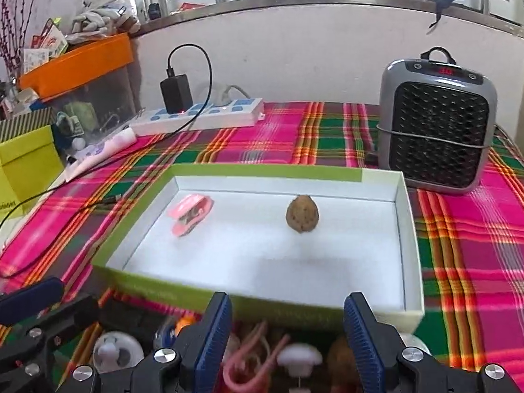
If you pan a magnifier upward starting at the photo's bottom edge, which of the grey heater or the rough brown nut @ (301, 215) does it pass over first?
The rough brown nut
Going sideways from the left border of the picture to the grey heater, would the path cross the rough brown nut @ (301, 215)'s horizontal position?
Yes
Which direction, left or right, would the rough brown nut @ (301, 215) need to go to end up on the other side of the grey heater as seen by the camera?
Right
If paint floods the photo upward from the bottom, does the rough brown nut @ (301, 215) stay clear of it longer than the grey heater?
No
